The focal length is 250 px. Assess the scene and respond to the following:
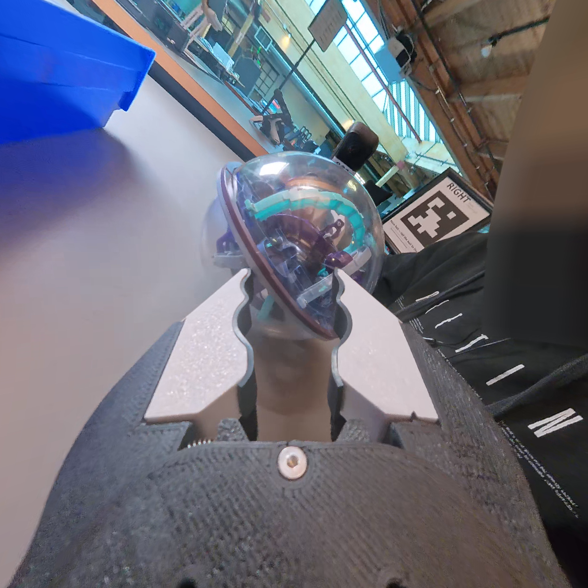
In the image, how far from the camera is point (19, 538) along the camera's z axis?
0.082m

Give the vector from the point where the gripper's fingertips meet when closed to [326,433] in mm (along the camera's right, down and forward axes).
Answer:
(29, 140, 69)

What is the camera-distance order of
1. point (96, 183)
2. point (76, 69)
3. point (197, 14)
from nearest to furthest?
point (76, 69)
point (96, 183)
point (197, 14)

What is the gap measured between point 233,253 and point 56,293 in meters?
0.101

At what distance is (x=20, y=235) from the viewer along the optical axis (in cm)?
14.5

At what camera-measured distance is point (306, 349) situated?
0.955ft

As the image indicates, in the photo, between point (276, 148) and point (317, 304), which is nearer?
point (317, 304)

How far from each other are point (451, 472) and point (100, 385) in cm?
15.1

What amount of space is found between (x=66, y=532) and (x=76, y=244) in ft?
0.590

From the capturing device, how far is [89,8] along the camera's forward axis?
236.2 cm

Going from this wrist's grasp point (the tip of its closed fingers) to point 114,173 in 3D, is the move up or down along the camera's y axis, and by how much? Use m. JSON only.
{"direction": "up", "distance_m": 0.106}

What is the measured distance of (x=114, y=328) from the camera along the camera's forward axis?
14.9 centimetres

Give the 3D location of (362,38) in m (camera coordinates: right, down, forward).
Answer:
(1.358, -5.055, 4.874)

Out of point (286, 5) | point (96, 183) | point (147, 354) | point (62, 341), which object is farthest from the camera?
point (286, 5)

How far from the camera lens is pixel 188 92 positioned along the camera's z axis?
2.081 ft

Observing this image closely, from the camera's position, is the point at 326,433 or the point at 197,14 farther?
the point at 197,14

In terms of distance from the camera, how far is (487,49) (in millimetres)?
3185

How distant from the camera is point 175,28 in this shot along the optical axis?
74.2cm

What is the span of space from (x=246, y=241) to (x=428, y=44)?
6.079 meters

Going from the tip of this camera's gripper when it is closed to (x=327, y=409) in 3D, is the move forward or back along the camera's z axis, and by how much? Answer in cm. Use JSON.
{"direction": "forward", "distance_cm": 9.2}

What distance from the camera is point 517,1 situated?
2.734m

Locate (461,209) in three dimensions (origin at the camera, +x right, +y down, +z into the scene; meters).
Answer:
(0.542, -0.276, 0.801)

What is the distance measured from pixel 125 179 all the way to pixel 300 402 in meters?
0.282

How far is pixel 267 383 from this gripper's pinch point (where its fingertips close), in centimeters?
11.0

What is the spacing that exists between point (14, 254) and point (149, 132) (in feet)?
1.088

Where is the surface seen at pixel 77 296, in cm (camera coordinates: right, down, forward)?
(-12.8, 0.2, 14.6)

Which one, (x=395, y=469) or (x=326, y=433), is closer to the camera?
(x=395, y=469)
